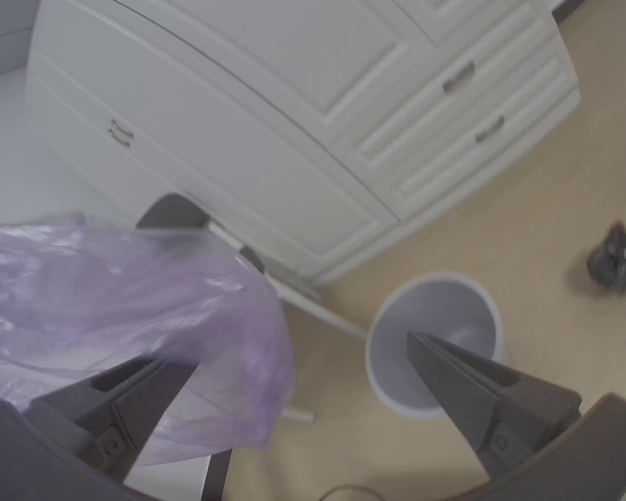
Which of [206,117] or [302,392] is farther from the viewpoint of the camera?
[302,392]

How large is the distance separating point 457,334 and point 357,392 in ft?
1.077

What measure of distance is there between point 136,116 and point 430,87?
0.879 m

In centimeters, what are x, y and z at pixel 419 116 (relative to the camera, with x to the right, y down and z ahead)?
(28.4, -34.3, 48.5)

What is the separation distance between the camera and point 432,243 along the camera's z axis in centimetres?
68.3

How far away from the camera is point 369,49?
1.270ft

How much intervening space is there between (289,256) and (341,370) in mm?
470

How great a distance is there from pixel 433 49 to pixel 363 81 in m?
0.196

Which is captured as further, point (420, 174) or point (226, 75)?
point (420, 174)

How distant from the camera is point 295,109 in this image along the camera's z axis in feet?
1.657

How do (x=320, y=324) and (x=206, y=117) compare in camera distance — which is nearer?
(x=206, y=117)

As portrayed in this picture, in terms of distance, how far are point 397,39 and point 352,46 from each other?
109mm

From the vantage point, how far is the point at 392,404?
287mm

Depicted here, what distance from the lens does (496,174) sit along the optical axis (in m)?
0.573

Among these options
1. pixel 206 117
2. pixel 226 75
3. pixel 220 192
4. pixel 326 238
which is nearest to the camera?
pixel 226 75

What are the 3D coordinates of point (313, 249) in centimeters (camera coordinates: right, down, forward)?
(0.3, -0.4, 86.8)

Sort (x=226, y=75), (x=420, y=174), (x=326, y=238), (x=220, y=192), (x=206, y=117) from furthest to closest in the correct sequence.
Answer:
(x=326, y=238), (x=220, y=192), (x=420, y=174), (x=206, y=117), (x=226, y=75)

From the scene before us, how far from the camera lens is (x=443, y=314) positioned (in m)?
0.422

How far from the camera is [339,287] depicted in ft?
3.116

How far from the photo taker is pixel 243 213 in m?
0.767

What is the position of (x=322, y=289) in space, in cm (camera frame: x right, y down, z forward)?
(4.7, 18.3, 103.5)

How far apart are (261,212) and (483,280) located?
2.308 feet

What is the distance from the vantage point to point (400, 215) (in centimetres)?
71.8
